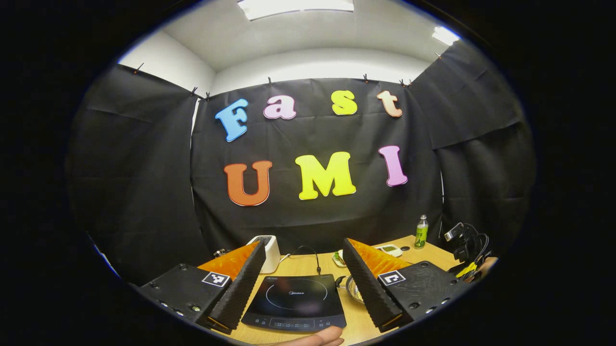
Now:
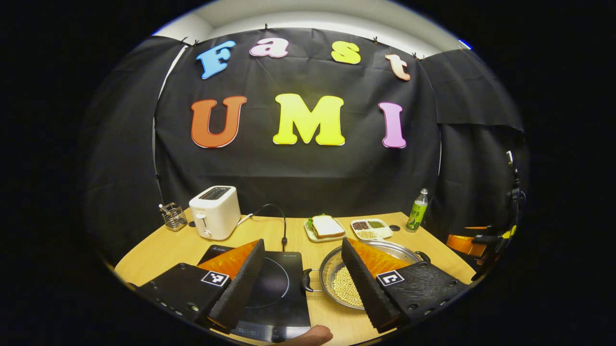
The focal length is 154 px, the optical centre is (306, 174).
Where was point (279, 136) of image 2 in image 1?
[304, 193]
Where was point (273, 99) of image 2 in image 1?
[293, 162]
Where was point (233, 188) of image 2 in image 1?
[273, 237]
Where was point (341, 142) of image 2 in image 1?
[353, 190]
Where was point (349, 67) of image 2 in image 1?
[349, 119]
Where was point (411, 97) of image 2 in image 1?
[406, 131]
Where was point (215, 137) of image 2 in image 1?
[251, 197]
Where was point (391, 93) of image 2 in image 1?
[388, 135]
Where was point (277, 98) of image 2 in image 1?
[296, 160]
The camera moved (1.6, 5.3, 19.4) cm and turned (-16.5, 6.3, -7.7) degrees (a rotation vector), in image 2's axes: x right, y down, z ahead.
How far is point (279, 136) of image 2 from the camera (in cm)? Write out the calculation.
In image 1: (304, 193)
Lens distortion: too large to triangulate
Depth by eye ~ 69.6 cm
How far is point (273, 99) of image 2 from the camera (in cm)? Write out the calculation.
In image 1: (293, 162)
Lens distortion: too large to triangulate
Depth by eye ~ 65.9 cm
